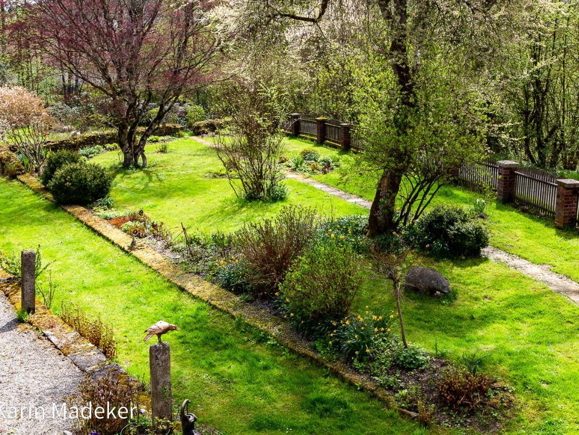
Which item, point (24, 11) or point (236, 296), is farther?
point (24, 11)

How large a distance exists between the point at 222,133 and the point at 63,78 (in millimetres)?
13504

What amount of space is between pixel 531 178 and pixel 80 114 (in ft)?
60.7

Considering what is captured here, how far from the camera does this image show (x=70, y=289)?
1010cm

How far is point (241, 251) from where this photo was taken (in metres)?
10.6

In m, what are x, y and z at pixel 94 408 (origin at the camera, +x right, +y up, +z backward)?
(-1.97, -1.92, -5.67)

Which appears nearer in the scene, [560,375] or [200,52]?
[560,375]

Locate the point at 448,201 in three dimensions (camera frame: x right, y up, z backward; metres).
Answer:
(4.18, 0.43, -14.89)

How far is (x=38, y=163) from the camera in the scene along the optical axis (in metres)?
19.2

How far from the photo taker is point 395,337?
785 centimetres

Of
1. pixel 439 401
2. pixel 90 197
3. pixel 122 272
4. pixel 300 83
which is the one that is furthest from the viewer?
pixel 300 83

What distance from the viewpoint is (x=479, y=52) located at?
423 inches

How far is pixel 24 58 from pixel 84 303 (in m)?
15.0

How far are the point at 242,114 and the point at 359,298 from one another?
24.2 feet

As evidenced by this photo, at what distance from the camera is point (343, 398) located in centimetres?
673

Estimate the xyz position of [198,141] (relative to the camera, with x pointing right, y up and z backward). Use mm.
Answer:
(-4210, 3504, -25990)

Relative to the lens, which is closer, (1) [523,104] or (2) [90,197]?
(2) [90,197]

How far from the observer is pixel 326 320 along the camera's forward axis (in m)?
8.04

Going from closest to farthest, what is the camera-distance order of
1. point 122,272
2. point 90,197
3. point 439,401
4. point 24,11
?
1. point 439,401
2. point 122,272
3. point 90,197
4. point 24,11

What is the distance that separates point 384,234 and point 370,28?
4.18 meters

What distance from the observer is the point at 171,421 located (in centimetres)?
586

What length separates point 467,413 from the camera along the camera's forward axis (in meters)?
6.32

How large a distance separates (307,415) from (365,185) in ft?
35.0
